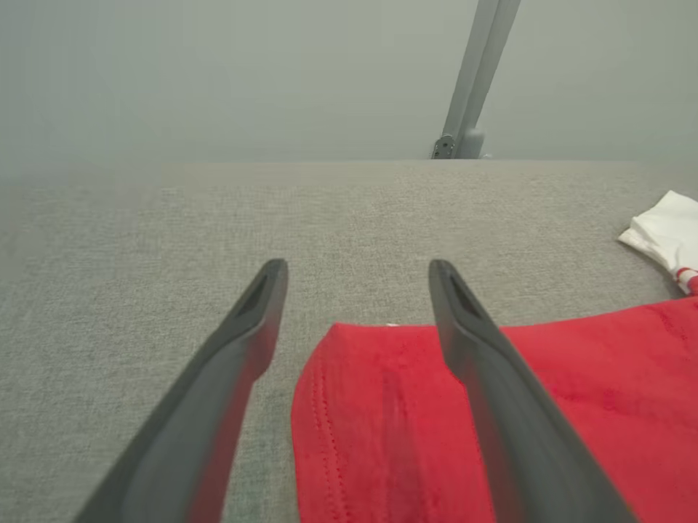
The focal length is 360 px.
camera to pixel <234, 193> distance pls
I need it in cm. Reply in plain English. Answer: Looking through the camera, pixel <234, 193> is about 26.6 cm away.
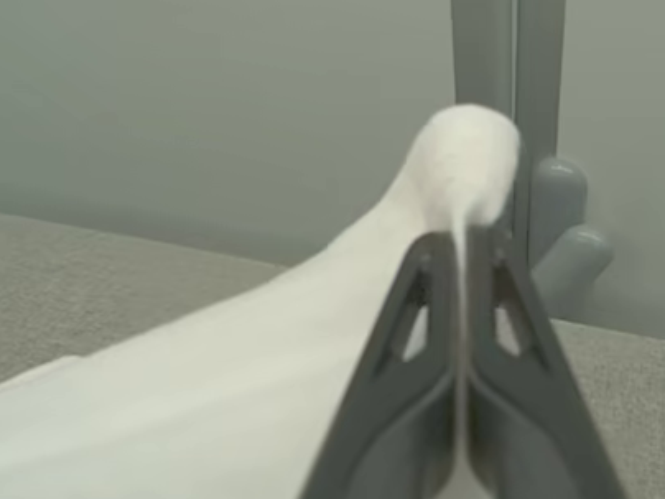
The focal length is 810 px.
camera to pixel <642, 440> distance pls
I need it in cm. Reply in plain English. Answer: Looking through the camera, pixel <642, 440> is about 25.4 cm away.
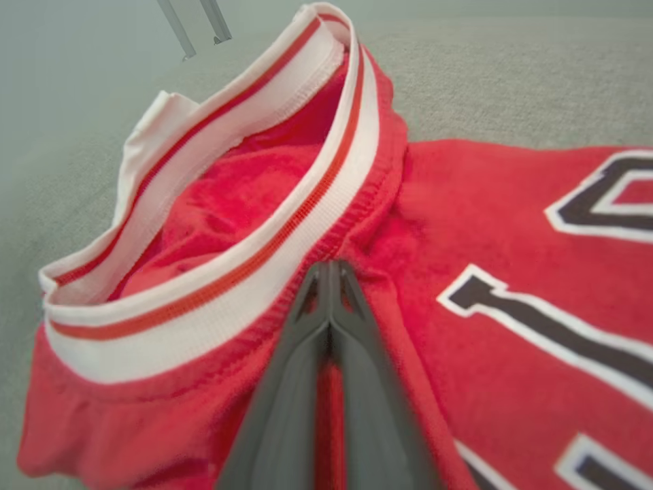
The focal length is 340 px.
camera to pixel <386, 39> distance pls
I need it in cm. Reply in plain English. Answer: Looking through the camera, pixel <386, 39> is about 29.9 cm away.
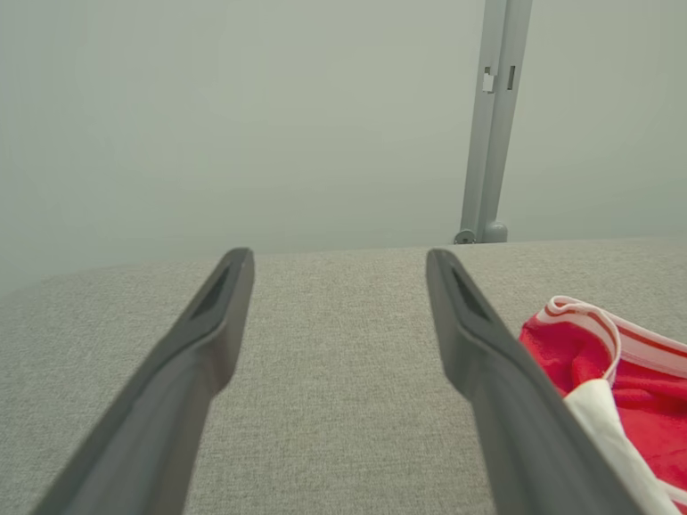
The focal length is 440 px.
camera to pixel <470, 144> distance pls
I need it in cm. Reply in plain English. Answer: Looking through the camera, pixel <470, 144> is about 69.1 cm away.
